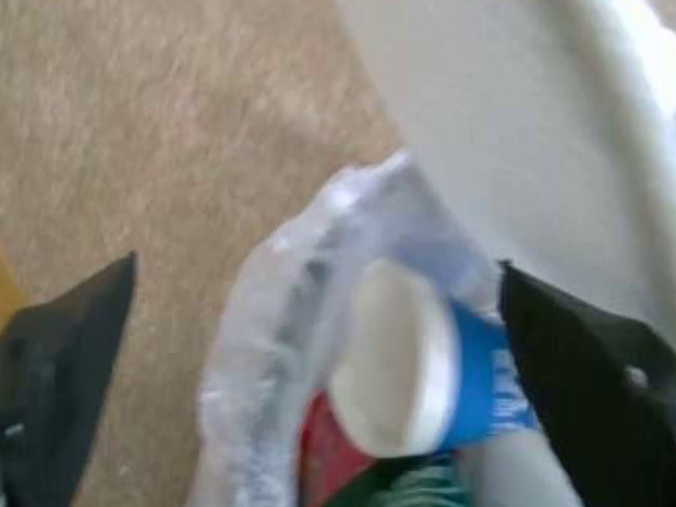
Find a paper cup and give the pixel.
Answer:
(419, 362)

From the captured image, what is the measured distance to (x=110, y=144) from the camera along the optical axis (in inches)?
17.75

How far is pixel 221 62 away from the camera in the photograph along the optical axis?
1.684 feet

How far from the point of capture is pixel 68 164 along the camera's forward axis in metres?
0.433

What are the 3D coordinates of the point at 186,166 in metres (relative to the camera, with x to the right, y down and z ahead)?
(-0.136, -0.058, 0.465)

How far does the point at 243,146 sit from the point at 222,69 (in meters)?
0.068

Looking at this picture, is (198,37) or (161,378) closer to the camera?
(161,378)

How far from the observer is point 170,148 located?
0.466 meters

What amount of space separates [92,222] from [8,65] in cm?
14.4

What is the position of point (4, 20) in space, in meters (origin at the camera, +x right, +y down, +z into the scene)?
(-0.310, -0.164, 0.468)

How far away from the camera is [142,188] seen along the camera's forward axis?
446 mm

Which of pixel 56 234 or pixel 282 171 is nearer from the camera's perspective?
pixel 56 234

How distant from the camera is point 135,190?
0.444 metres

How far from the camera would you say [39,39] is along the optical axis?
46.9 centimetres

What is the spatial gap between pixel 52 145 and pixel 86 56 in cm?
7.9

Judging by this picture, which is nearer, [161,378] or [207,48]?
[161,378]

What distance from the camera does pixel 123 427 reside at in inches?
14.87

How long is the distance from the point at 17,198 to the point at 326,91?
0.962 ft
